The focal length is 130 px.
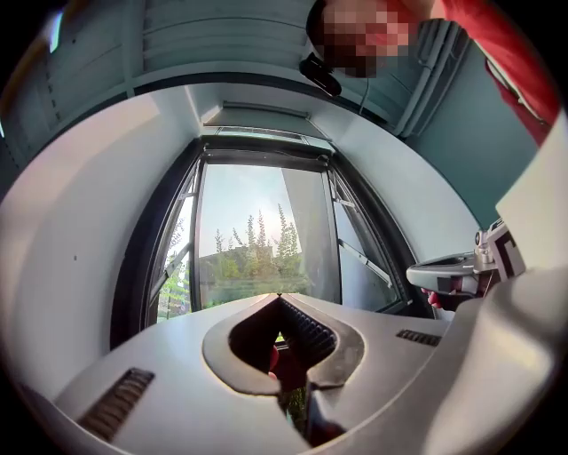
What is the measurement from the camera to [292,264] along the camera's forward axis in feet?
2.014

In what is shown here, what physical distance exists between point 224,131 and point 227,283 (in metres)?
0.765

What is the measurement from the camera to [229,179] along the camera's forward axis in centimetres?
61.7

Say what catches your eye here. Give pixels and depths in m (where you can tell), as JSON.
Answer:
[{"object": "window", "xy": [266, 239]}, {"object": "pale bar", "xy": [257, 134], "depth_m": 0.632}]

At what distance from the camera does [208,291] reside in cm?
50.0

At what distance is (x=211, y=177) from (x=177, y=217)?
10.88 inches

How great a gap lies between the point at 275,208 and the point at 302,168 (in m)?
0.290

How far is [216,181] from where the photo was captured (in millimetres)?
600

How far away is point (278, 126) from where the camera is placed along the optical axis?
27.30 inches

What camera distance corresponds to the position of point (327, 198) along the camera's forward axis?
0.715m

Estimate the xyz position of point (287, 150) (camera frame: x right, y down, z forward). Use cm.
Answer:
(2.8, -39.4, 63.0)

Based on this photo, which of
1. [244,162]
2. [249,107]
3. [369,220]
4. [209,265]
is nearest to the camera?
[369,220]

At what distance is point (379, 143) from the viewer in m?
0.437

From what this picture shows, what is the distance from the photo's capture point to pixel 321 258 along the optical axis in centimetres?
65.8

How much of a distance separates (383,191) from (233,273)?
708 millimetres

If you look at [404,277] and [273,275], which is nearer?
[404,277]

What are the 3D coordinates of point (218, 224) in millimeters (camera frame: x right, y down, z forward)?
(-283, -15, 566)

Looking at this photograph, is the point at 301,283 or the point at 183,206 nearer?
the point at 183,206
